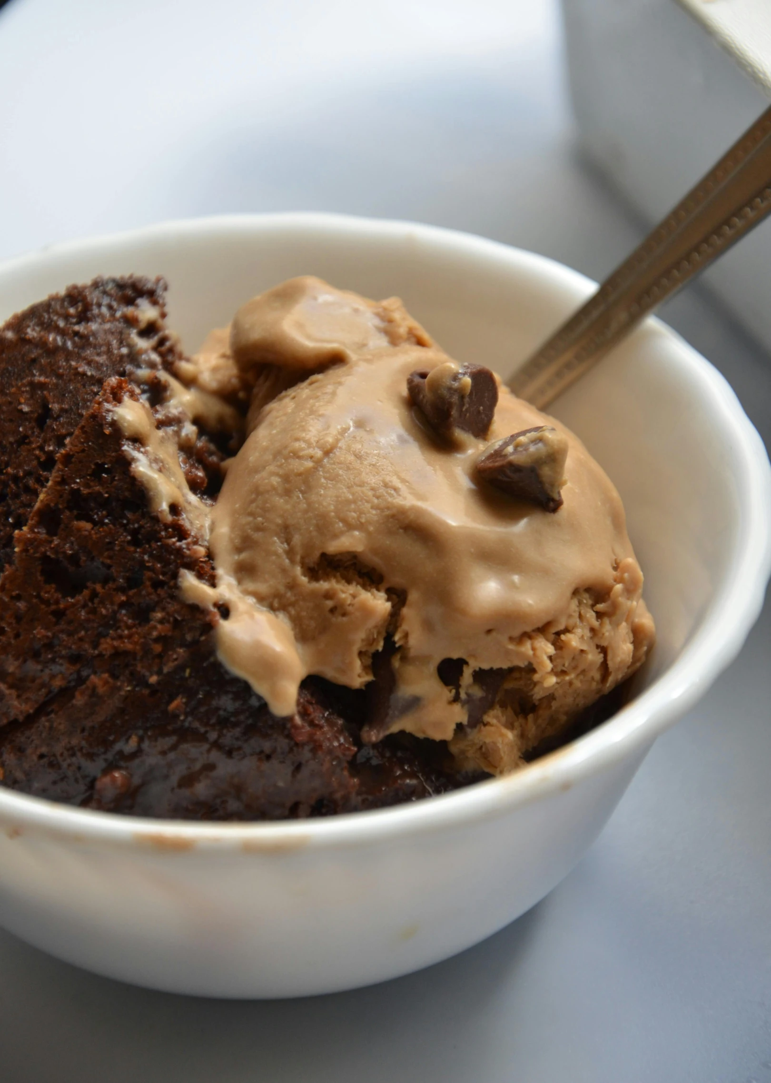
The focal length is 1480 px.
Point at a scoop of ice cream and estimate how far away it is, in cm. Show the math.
Pixel: (410, 542)
Opposite edges: (233, 326), (571, 716)
Apparent span = sqrt((571 - 233)^2 + (716 - 326)^2) = 516 px
Physical span: about 6.2 cm
Depth = focal length * physical span / apparent span = 1480 * 6.2 / 516 = 17.8 cm
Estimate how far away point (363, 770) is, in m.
0.175
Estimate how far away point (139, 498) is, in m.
0.171
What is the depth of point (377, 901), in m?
0.161
